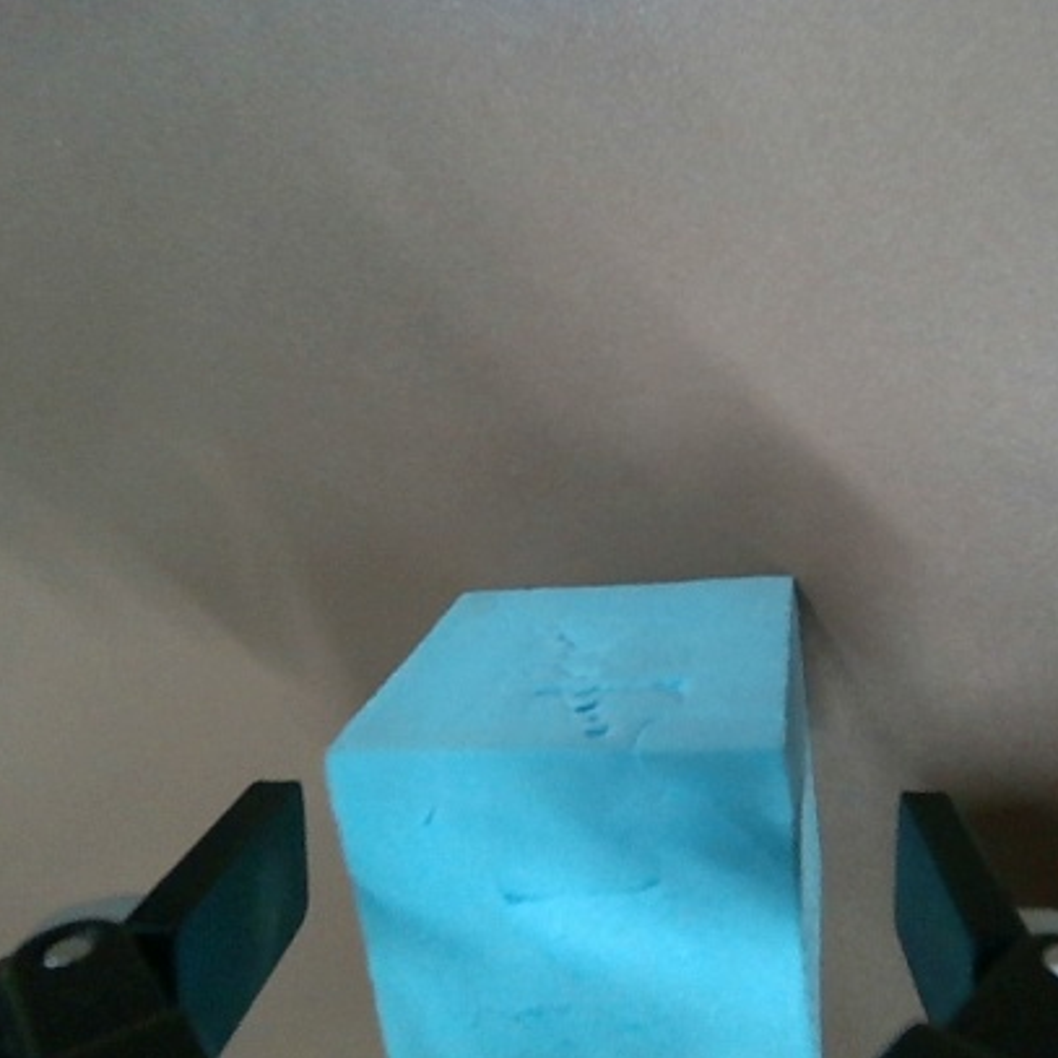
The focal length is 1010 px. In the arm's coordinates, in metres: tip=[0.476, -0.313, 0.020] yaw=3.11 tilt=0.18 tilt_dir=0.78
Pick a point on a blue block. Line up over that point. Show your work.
Blue block: pixel (573, 788)
Going straight down, the gripper lands at: (602, 841)
Offset right in the picture ≈ 0.003 m
Offset up in the picture ≈ 0.027 m
Picture right, in the arm's axes = (cos(yaw), sin(yaw)) = (cos(3.11), sin(3.11)) = (-1.000, 0.032)
Picture up, in the arm's axes = (-sin(yaw), cos(yaw)) = (-0.032, -1.000)
Move = offset right × picture right + offset up × picture up = 0.003 × (-1.000, 0.032) + 0.027 × (-0.032, -1.000) = (-0.004, -0.027) m
Target = tip + move = (0.476, -0.313) + (-0.004, -0.027) = (0.472, -0.340) m
Distance to move = √((-0.004)² + (-0.027)²) = 0.027 m
Lined up to begin with (within 0.02 m)? 0.027 ≥ 0.02, so no
